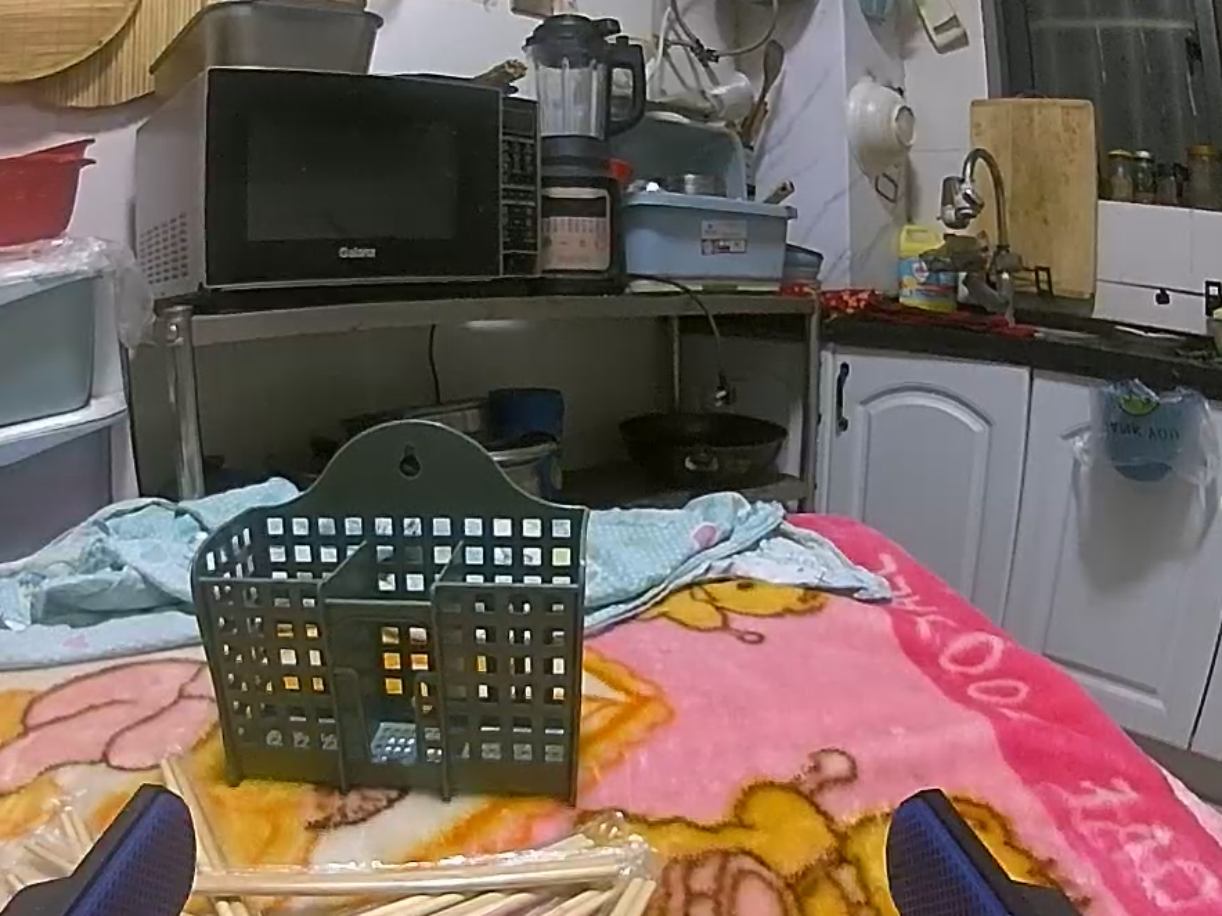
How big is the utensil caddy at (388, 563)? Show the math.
Physical size: about 17.5 cm
Edges: (382, 786), (393, 423)
Size in the image = sqrt((393 - 382)^2 + (786 - 423)^2) = 363 px
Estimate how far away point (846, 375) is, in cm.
151.8
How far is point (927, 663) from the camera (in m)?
0.503
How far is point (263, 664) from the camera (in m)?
0.373
